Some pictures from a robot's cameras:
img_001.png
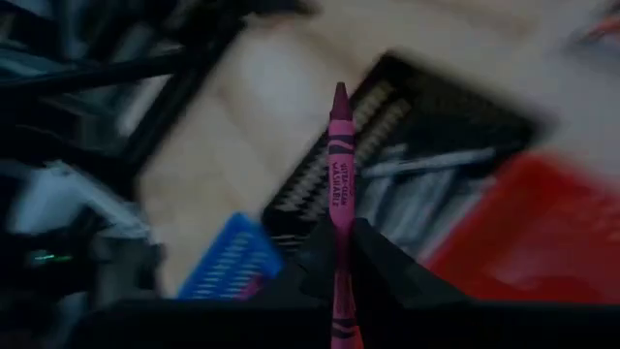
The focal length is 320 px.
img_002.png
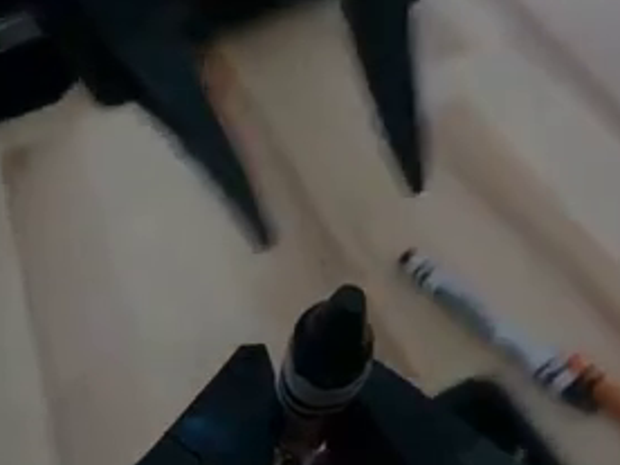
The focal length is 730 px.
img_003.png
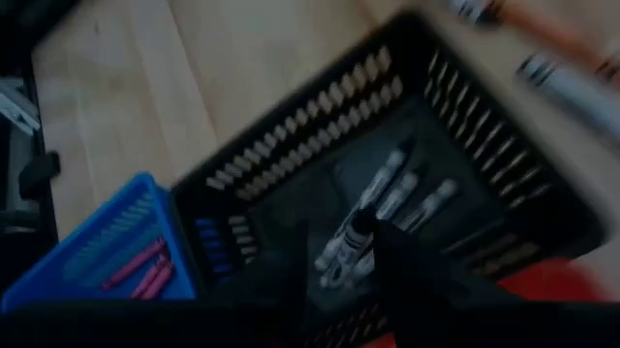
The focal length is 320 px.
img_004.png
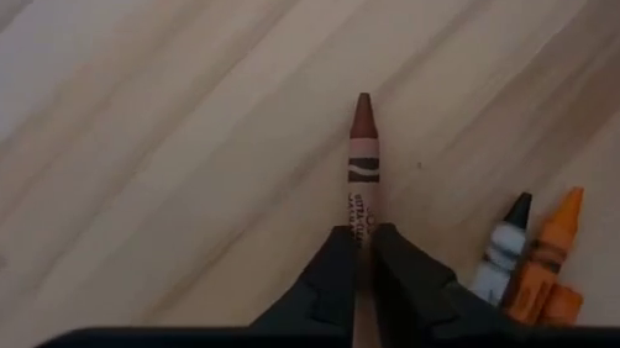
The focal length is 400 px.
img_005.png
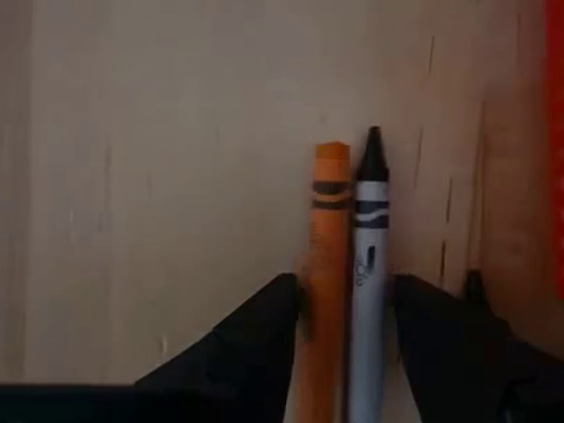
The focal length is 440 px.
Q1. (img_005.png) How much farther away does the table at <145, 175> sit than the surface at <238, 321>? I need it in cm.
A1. around 2.7 cm

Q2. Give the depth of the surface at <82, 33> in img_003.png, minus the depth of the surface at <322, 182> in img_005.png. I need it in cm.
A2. 22.8 cm

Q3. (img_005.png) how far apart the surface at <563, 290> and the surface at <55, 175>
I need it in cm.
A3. around 12.2 cm

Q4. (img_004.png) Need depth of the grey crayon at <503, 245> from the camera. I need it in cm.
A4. around 9.2 cm

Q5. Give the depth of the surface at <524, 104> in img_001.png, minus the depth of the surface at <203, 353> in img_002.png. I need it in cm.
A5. -9.6 cm

